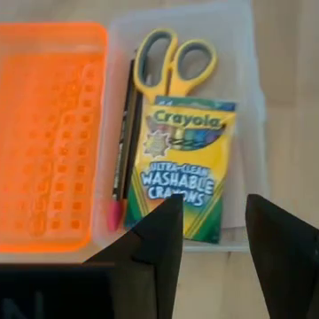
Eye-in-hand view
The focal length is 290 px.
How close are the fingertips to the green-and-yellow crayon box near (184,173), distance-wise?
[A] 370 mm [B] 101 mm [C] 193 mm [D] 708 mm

B

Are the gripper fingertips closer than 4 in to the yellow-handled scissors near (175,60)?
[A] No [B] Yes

A

